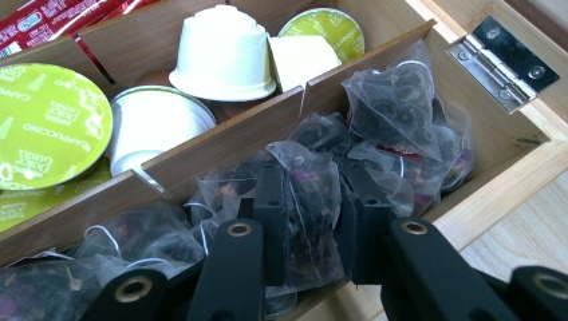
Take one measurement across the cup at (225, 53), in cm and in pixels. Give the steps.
Physical size ≈ 4.1 cm
Edge pixels: (178, 53), (268, 53)
Size in the image = 268 - 178 = 90 px
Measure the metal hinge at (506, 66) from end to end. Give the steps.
Physical size ≈ 3.6 cm
Edge pixels: (473, 34), (535, 95)
Size in the image = √((535 - 473)² + (95 - 34)²) = 87 px
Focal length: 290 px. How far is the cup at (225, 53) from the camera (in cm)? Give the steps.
Depth = focal length × physical size / size in the image = 290 × 4.1 / 90 = 13.2 cm
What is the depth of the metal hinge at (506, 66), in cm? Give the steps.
Depth = focal length × physical size / size in the image = 290 × 3.6 / 87 = 12.0 cm
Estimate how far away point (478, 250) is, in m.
0.168
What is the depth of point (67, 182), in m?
0.124
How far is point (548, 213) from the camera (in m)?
0.178
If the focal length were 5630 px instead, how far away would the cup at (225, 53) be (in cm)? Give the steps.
Depth = focal length × physical size / size in the image = 5630 × 4.1 / 90 = 256.5 cm
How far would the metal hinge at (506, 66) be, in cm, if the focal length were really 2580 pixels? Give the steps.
Depth = focal length × physical size / size in the image = 2580 × 3.6 / 87 = 106.8 cm
